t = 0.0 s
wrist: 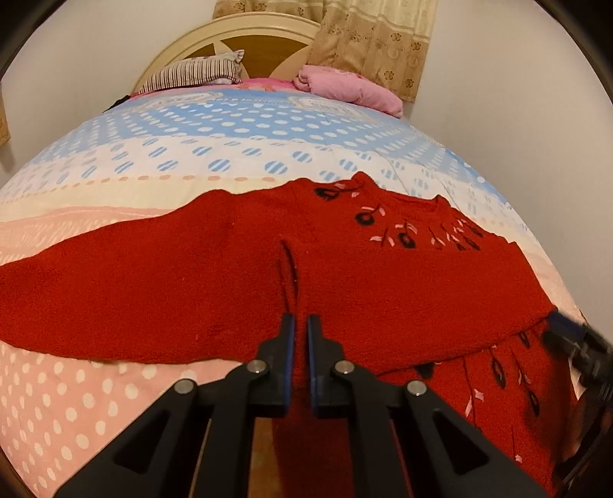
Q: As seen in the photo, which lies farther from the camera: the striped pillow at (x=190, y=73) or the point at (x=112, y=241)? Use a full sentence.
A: Of the striped pillow at (x=190, y=73) and the point at (x=112, y=241), the one farther from the camera is the striped pillow at (x=190, y=73).
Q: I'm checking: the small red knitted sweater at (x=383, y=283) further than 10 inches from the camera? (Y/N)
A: N.
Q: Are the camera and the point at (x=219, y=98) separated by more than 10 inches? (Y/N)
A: Y.
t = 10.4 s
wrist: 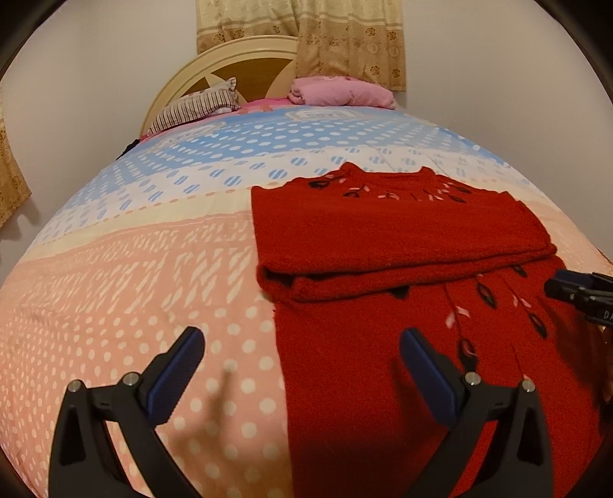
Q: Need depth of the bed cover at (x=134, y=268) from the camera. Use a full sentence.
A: The estimated depth of the bed cover at (x=134, y=268) from the camera is 8.9 inches.
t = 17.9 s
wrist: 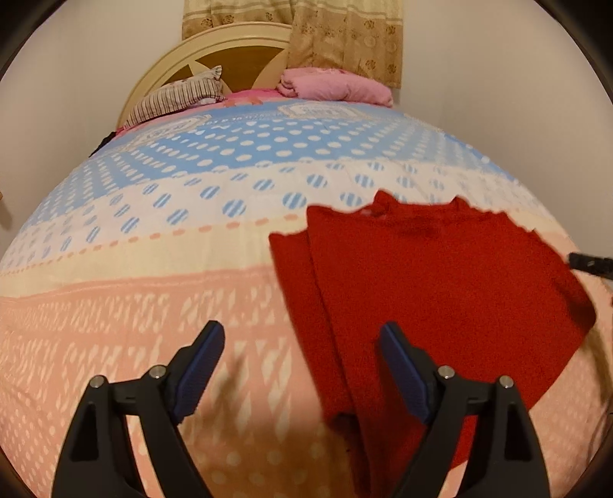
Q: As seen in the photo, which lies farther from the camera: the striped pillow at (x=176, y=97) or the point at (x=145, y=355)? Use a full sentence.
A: Checking the striped pillow at (x=176, y=97) against the point at (x=145, y=355), the farther from the camera turns out to be the striped pillow at (x=176, y=97).
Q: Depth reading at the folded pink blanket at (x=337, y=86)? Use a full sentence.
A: Along the camera's viewing axis, the folded pink blanket at (x=337, y=86) is 35.0 inches out.
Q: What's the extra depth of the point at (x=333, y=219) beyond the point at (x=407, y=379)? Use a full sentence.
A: The extra depth of the point at (x=333, y=219) over the point at (x=407, y=379) is 5.7 inches.
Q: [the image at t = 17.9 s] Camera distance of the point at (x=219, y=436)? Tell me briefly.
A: The camera depth at the point at (x=219, y=436) is 4.3 inches.
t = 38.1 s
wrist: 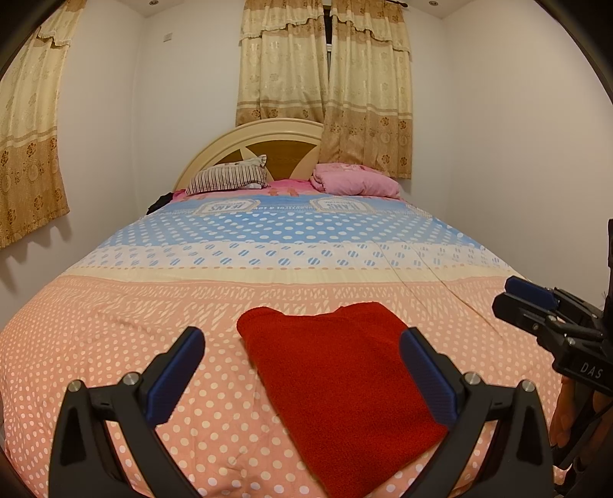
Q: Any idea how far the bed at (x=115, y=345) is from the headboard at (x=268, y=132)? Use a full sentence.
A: The actual distance between the bed at (x=115, y=345) and the headboard at (x=268, y=132) is close to 71.4 inches.
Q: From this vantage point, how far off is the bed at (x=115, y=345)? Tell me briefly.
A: The camera depth at the bed at (x=115, y=345) is 11.1 inches.
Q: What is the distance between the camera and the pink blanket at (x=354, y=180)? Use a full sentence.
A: The range from the camera to the pink blanket at (x=354, y=180) is 55.1 inches.
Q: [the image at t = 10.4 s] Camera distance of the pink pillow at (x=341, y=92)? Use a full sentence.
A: Looking through the camera, the pink pillow at (x=341, y=92) is about 38.4 inches away.
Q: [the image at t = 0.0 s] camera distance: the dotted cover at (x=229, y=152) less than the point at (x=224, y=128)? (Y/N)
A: Y.
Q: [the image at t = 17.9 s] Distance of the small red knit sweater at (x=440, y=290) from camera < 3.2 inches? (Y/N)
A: N.
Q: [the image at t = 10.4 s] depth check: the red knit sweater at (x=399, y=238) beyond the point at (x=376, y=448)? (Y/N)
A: Y.
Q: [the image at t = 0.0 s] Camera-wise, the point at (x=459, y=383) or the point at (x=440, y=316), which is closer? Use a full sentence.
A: When the point at (x=459, y=383) and the point at (x=440, y=316) are compared by distance to the camera, the closer is the point at (x=459, y=383).
